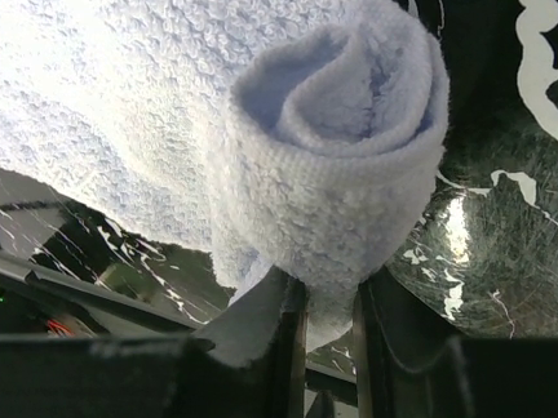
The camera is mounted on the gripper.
Q: What is the distance between the camera and the spot at pixel (318, 9)?
A: approx. 9.8 cm
Q: What is the distance between the camera and the spot at pixel (76, 161)?
A: approx. 17.7 cm
Q: What is the distance between the camera and the roll seen at (339, 127)?
A: approx. 9.0 cm
Q: What is the distance between the camera and the spot at pixel (494, 226)?
A: approx. 12.8 cm
Q: What is the distance between the camera and the spot at pixel (354, 297)?
A: approx. 11.4 cm
Q: What is the distance between the camera and the spot at pixel (193, 241)?
A: approx. 18.1 cm
Q: Tell me how far into the scene the spot at pixel (401, 165) sits, measured from the camera.
A: approx. 8.8 cm
